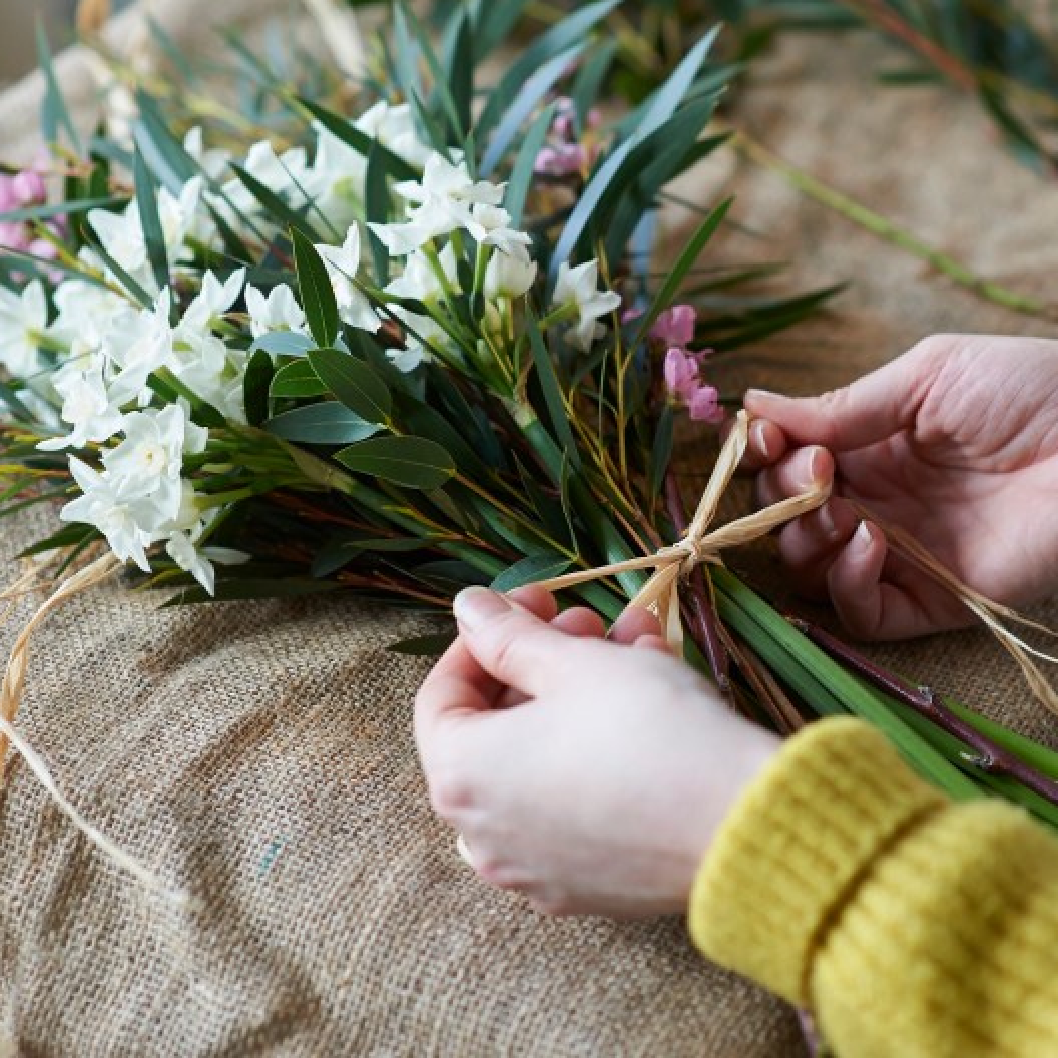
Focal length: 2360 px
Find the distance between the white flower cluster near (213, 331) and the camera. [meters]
About 0.715 m.
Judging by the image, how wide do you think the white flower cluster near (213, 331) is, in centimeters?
About 14.9 cm.
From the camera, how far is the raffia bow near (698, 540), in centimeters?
About 70.4 cm.
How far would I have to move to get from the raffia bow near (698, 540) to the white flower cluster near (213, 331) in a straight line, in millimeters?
About 160 mm.
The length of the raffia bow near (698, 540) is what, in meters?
About 0.092 m.
